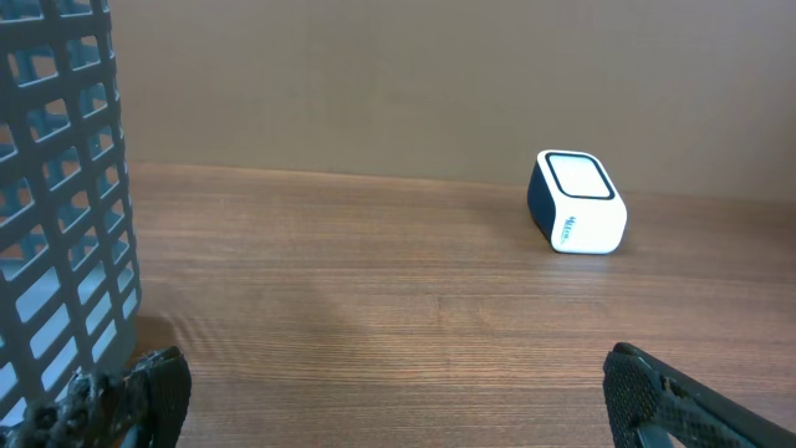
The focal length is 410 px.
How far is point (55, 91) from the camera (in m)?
0.180
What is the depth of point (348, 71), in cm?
54.7
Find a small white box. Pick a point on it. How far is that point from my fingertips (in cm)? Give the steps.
Where the fingertips would meet: at (395, 367), depth ≈ 9.5 cm
Small white box: at (578, 212), depth ≈ 46.0 cm
Forward = object depth - fingertip depth = 46.0 - 9.5 = 36.5 cm
Right of the fingertips ≈ 20.5 cm
Down from the fingertips ≈ -4.8 cm
Distance = √(forward² + right² + down²) = √(36.5² + 20.5² + (-4.8)²) = 42.1 cm
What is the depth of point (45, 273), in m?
0.202
